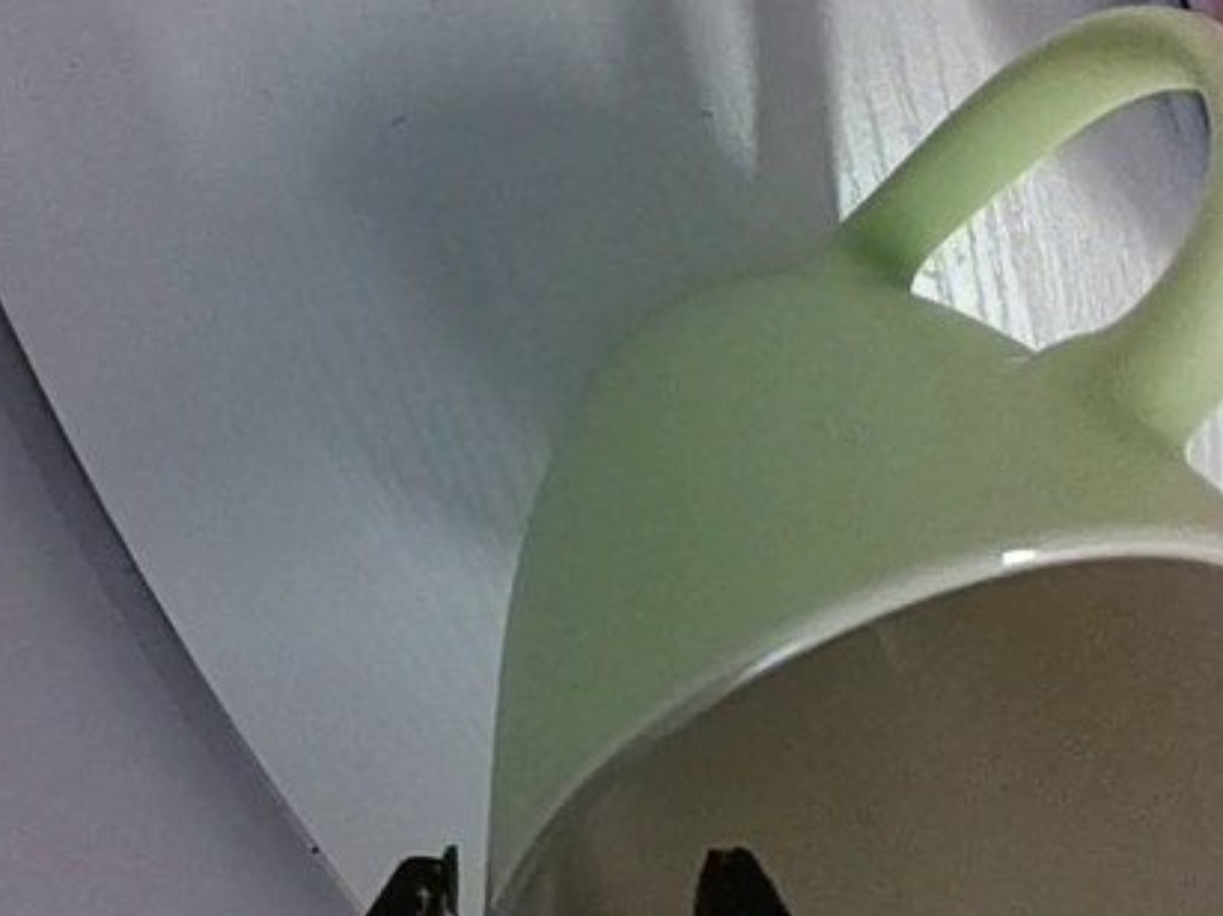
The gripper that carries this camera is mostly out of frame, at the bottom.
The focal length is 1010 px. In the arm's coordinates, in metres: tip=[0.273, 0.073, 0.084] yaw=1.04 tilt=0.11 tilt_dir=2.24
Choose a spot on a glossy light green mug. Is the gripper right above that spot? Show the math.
Glossy light green mug: pixel (828, 501)
Where the gripper would land: (574, 904)
Error right in the picture ≈ 0.020 m
Error up in the picture ≈ 0.047 m
Picture right, in the arm's axes = (cos(yaw), sin(yaw)) = (cos(1.04), sin(1.04)) = (0.506, 0.862)
Picture up, in the arm's axes = (-sin(yaw), cos(yaw)) = (-0.862, 0.506)
Move = error right × picture right + error up × picture up = 0.020 × (0.506, 0.862) + 0.047 × (-0.862, 0.506) = (-0.030, 0.041) m
New position = tip + move = (0.273, 0.073) + (-0.030, 0.041) = (0.243, 0.114) m
Length of the move = √((-0.030)² + 0.041²) = 0.051 m
Lined up (within 0.02 m)? 0.051 ≥ 0.02, so no
